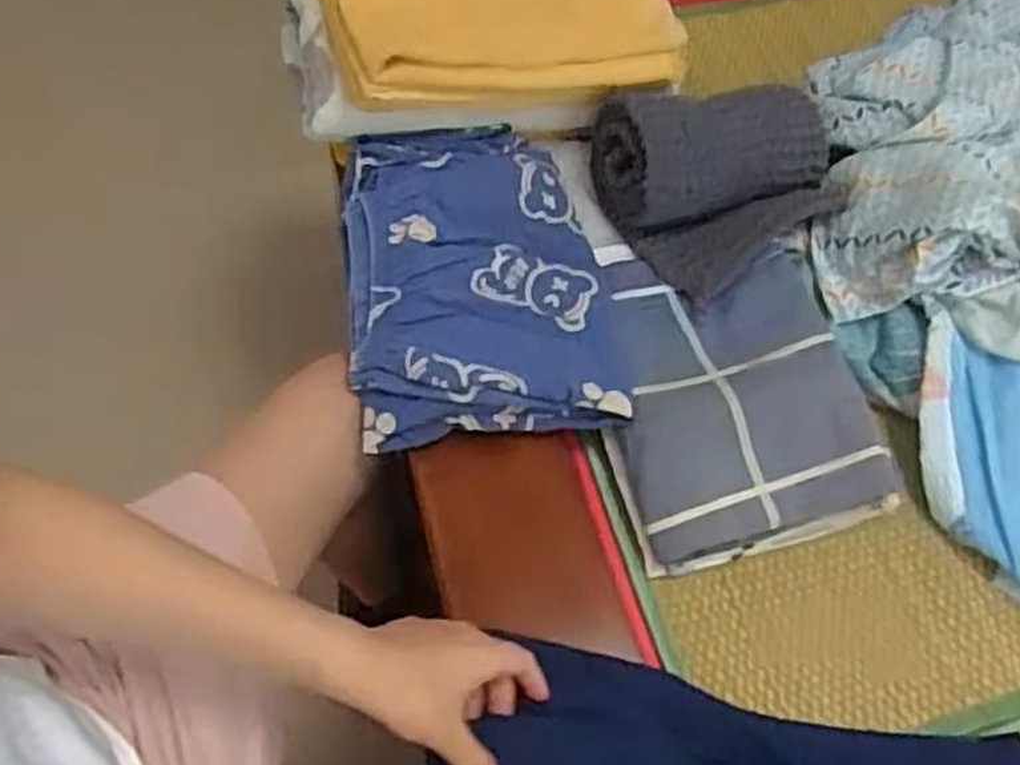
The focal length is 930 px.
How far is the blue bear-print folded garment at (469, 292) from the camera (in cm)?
75.2
